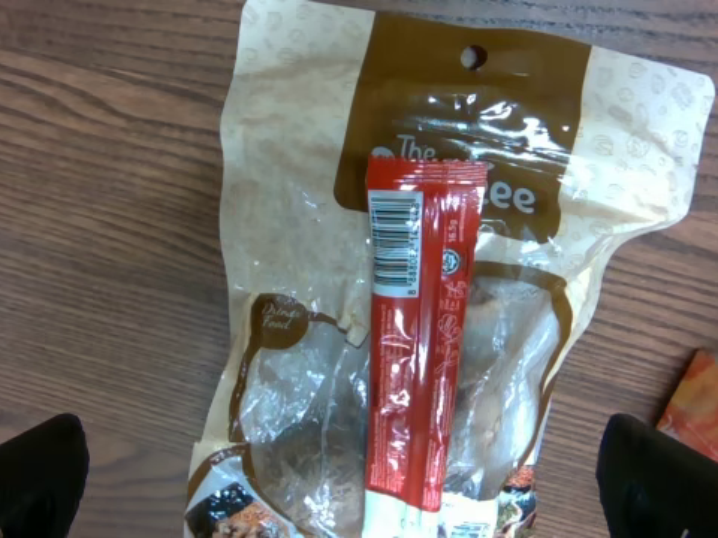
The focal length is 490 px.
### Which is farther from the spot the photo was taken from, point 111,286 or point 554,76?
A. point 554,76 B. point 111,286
B. point 111,286

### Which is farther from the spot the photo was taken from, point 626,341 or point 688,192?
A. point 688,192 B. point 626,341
B. point 626,341

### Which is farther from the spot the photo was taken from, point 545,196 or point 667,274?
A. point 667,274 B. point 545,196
A. point 667,274

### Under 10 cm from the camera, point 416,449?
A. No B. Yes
A. No

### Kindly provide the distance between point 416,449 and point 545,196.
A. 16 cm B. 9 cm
B. 9 cm

